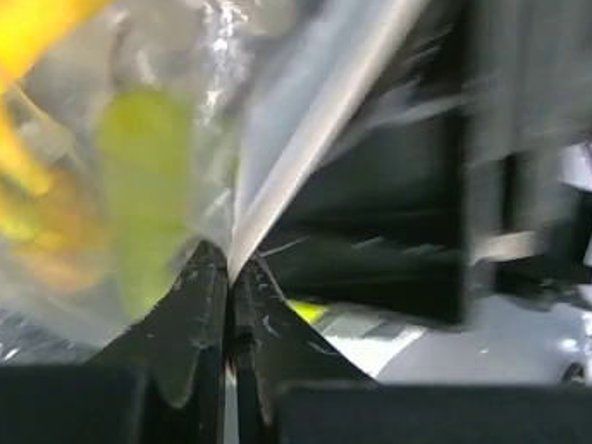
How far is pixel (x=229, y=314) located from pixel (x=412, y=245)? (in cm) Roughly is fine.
~7 cm

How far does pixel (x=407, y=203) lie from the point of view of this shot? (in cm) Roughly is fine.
~16 cm

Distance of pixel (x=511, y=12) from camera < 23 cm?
Yes

